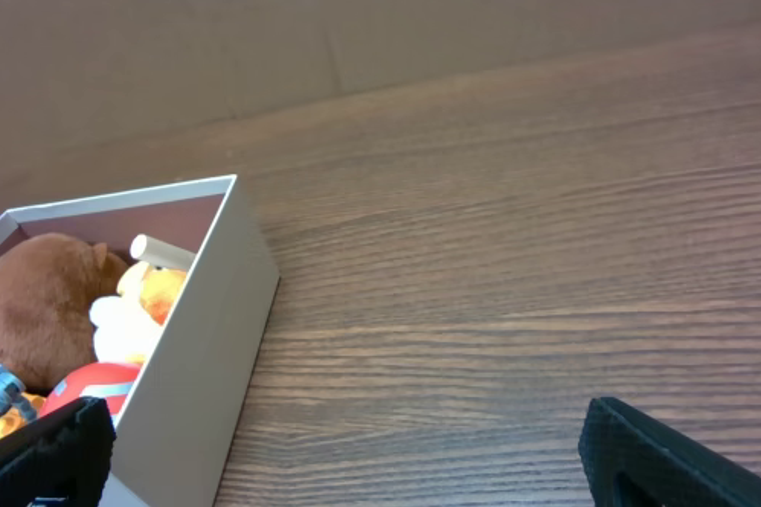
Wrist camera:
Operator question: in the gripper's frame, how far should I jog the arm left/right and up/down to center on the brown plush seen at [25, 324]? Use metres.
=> 0.192 m to the left; 0.096 m down
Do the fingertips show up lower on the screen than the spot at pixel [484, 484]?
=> no
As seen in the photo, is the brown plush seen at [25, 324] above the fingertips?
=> yes
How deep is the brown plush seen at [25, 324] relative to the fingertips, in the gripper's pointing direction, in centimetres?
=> 17.7 cm
